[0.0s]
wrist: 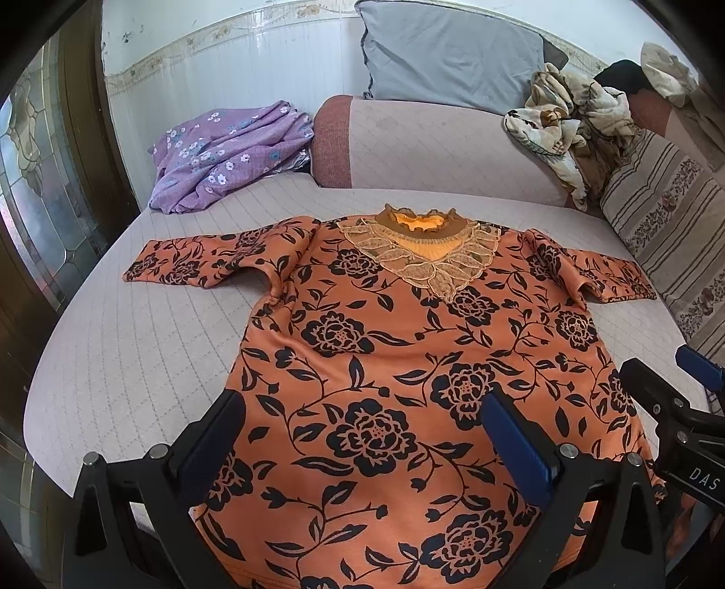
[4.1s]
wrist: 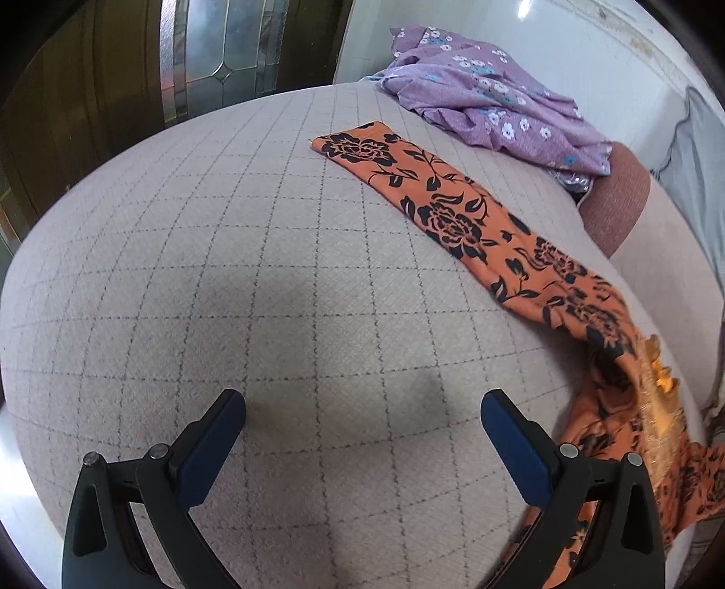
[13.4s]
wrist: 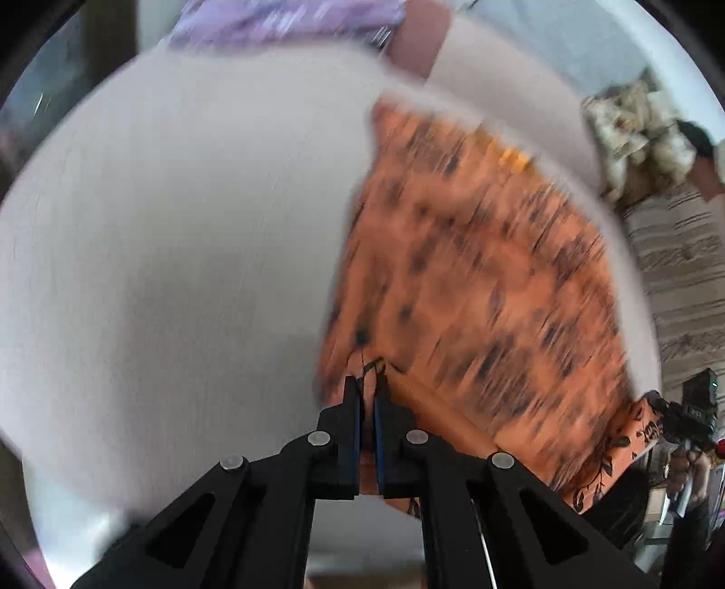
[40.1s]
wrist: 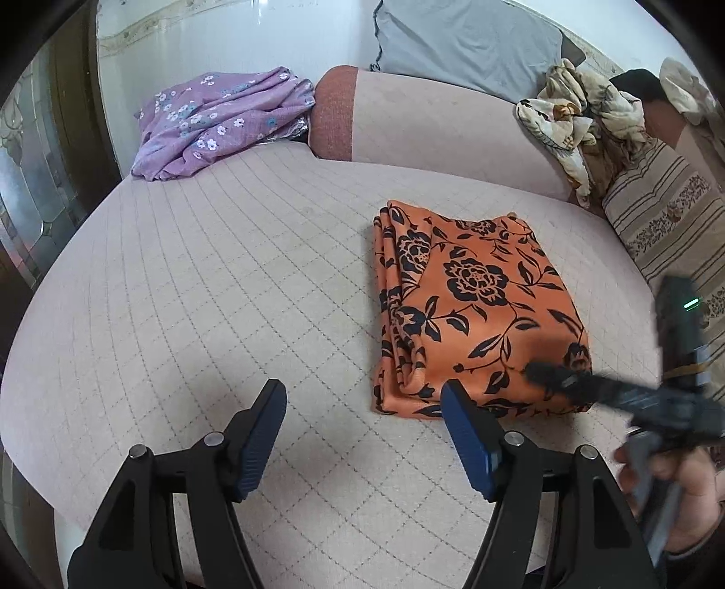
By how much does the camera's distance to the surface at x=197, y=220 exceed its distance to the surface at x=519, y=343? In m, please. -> approximately 0.139 meters
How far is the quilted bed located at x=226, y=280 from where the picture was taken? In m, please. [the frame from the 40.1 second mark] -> approximately 0.292 meters
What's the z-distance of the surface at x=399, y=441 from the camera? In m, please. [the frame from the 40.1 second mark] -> approximately 0.204 meters
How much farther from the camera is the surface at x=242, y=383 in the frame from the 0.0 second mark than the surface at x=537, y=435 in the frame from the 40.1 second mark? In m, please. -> 0.048 meters
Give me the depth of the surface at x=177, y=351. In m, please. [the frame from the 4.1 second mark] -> approximately 0.123 meters
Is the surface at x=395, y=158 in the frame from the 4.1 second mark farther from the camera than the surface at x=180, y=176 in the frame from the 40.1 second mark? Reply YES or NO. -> NO
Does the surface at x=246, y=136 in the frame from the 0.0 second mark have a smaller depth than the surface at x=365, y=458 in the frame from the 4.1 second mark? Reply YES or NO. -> NO
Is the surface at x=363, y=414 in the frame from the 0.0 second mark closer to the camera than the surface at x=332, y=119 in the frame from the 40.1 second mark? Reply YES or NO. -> YES
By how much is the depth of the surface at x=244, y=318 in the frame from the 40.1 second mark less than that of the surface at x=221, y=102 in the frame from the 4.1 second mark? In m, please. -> 0.241 meters
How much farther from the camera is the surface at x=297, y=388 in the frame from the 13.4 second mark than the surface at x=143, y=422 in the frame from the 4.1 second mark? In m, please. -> 0.051 meters
